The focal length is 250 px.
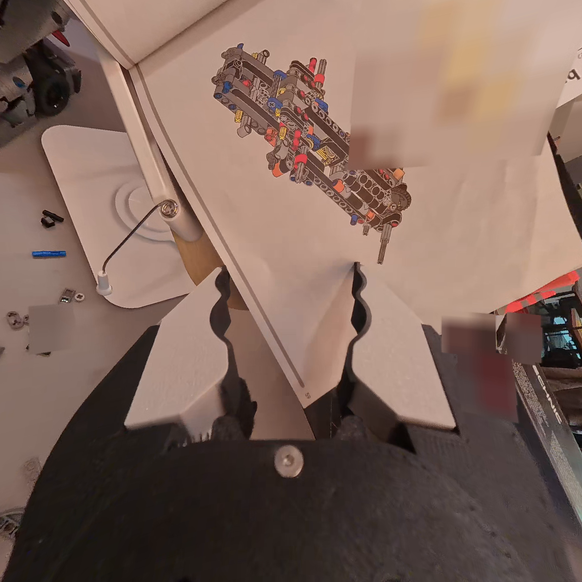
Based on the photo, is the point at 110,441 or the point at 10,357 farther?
the point at 10,357

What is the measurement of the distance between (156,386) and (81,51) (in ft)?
1.592

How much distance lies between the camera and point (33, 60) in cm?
24.6

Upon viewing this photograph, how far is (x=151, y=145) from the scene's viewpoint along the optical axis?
0.487 ft

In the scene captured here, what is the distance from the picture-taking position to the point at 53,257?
0.811 feet

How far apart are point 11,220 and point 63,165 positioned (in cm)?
8.0

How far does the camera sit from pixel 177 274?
0.311 metres

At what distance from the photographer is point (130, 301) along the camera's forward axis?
0.273 meters

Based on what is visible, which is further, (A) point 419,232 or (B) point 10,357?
(B) point 10,357

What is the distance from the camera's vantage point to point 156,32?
14.0cm

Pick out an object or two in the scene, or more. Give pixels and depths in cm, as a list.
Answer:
- blue pin (49, 253): 24.2 cm
- facing page (283, 250): 14.8 cm

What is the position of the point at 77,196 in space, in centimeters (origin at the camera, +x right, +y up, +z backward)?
(-23.4, 10.4, -27.1)

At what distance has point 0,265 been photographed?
0.733 feet

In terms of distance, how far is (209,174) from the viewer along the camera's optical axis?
0.145 meters

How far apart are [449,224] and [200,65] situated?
17.1 centimetres

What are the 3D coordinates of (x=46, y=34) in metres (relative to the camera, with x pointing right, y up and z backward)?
(-0.228, 0.239, -0.230)

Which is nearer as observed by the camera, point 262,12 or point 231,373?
point 231,373

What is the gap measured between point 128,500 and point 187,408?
0.066 ft
